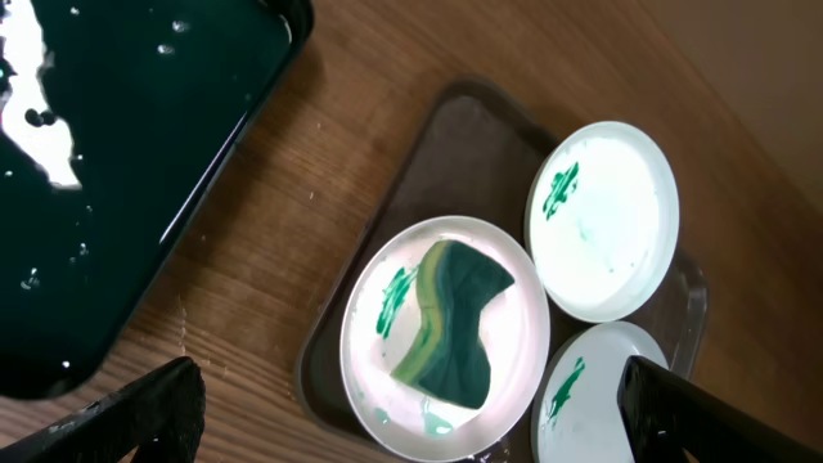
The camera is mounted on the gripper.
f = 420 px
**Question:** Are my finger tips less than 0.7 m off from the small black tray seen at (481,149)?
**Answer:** Yes

